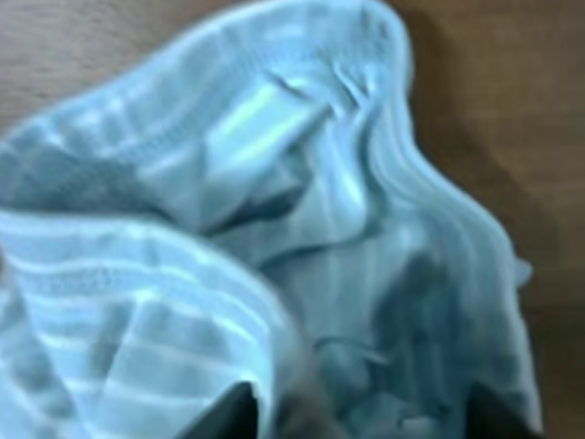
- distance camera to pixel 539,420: 17 centimeters
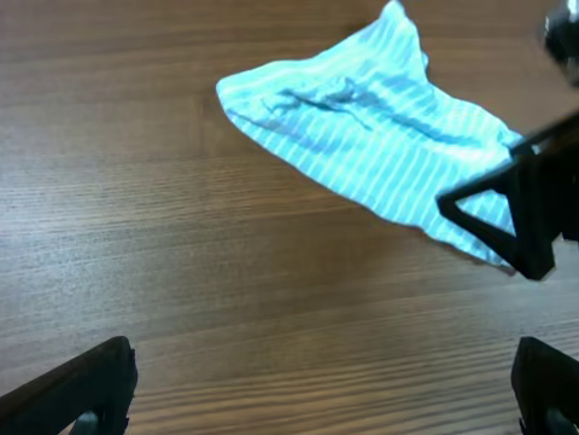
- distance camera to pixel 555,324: 32 centimeters
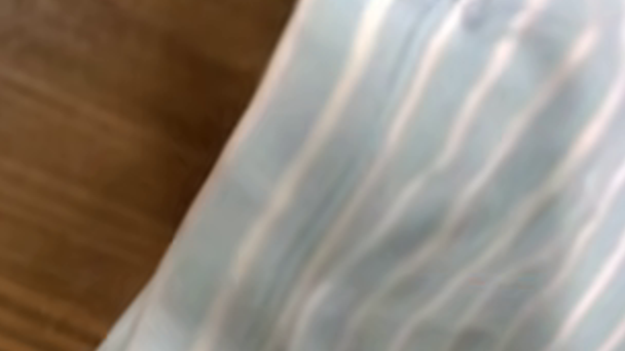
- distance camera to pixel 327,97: 11 centimeters
